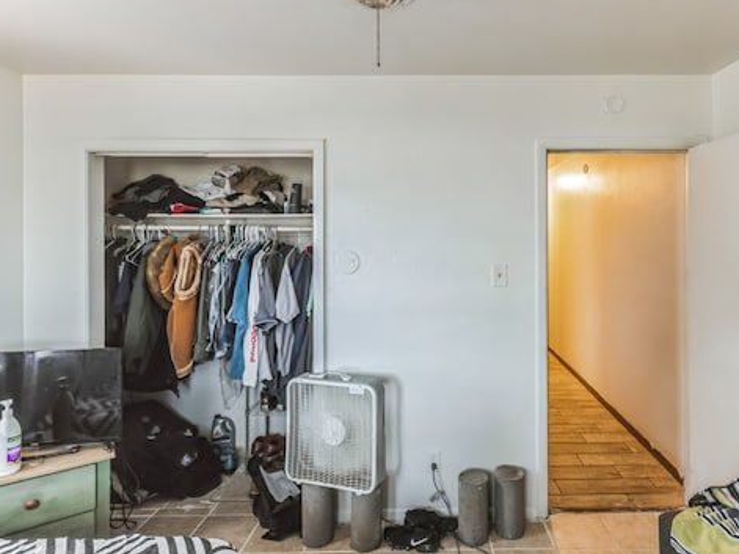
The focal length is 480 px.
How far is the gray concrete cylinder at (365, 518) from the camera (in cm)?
225.6
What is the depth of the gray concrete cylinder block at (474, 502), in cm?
227.7
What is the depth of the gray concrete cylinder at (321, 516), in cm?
230.1
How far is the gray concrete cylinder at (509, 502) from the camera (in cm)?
231.4
